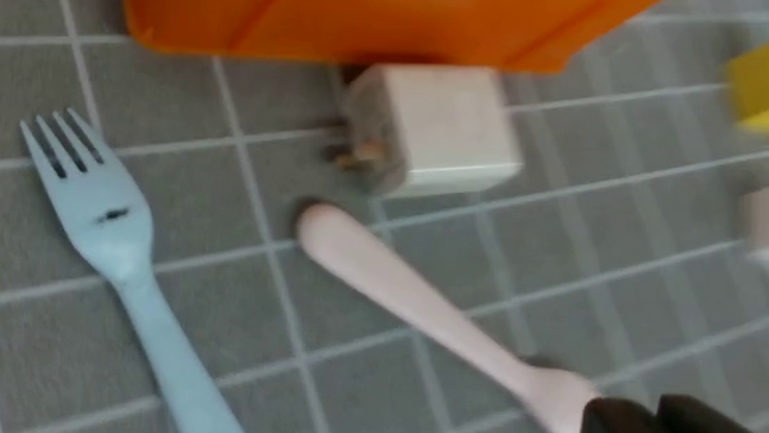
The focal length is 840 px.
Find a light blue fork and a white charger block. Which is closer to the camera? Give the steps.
Light blue fork: at (101, 206), depth ≈ 26.6 cm
White charger block: at (436, 125), depth ≈ 31.8 cm
Depths: 26.6 < 31.8
Answer: light blue fork
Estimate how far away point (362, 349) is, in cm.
30.4
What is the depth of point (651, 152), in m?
0.416
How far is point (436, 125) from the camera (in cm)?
31.8
